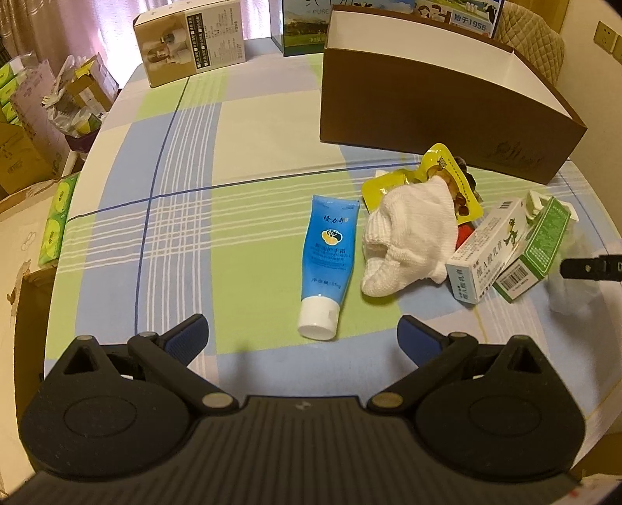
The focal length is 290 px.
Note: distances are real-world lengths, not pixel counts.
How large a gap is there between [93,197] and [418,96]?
0.388m

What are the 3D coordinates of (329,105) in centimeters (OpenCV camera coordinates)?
(2.7, -14.8, 27.6)

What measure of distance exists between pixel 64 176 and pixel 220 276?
1027mm

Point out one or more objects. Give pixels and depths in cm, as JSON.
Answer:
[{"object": "yellow snack packet", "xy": [447, 171], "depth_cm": 24.0}, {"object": "blue hand-cream tube", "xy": [329, 253], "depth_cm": 23.6}, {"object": "white medicine box", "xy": [486, 253], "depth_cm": 19.9}, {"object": "white cloth", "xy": [408, 241], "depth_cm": 18.4}, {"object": "open brown box", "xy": [428, 105], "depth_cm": 25.3}]

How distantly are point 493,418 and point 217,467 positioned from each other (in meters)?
0.058

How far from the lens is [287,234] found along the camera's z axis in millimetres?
259

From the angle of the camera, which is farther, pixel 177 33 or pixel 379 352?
pixel 177 33

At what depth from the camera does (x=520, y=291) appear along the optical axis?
0.652 feet

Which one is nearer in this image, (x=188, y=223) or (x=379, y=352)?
(x=379, y=352)

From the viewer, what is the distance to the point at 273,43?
495 mm

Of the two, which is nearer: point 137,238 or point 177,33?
point 137,238

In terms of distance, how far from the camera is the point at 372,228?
204mm

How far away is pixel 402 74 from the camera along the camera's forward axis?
22.9cm

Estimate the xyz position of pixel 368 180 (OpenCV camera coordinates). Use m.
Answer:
(0.068, -0.071, 0.294)

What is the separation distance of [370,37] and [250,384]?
1.688ft

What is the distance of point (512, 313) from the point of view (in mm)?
212

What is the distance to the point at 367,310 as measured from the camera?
8.70 inches

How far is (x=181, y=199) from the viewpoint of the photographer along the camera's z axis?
0.283 m
